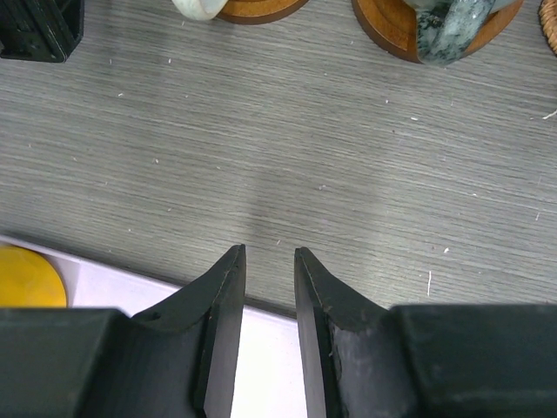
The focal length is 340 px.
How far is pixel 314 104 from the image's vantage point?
0.761ft

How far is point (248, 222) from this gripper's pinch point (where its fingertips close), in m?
0.09

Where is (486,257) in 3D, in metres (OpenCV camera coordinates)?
(0.143, 0.030, 0.227)

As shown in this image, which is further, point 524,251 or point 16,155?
point 16,155

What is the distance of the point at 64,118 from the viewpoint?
244 mm

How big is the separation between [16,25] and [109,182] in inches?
4.74

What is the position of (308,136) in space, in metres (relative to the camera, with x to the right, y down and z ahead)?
(0.024, -0.052, 0.233)

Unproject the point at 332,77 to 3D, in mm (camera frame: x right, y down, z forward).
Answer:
(40, -92, 231)

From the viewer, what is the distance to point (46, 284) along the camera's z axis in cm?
23.0

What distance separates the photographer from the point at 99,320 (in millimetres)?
34

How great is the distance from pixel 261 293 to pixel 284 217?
2.19 inches

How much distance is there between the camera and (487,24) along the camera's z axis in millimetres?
210

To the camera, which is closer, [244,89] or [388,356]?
[388,356]

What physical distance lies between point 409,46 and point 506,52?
6.8cm

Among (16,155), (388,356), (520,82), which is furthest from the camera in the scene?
(16,155)

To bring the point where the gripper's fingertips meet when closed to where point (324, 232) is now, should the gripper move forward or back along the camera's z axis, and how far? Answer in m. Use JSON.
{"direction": "forward", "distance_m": 0.084}

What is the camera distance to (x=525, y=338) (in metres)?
0.03

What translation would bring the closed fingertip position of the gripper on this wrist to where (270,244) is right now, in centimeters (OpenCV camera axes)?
(0.0, 0.4, 8.7)

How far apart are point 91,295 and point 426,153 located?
0.25m

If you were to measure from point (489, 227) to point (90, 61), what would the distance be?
29.9 centimetres

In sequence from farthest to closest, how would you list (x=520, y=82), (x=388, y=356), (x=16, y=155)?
(x=16, y=155) → (x=520, y=82) → (x=388, y=356)

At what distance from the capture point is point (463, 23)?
0.482 ft

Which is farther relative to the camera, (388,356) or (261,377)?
(261,377)

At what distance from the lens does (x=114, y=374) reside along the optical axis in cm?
3.6

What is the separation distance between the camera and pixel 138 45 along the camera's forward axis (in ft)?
0.78

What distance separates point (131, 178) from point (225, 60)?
0.346 feet

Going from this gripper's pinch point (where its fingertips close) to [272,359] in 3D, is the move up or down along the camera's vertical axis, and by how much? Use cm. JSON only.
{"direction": "down", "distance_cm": 8.3}
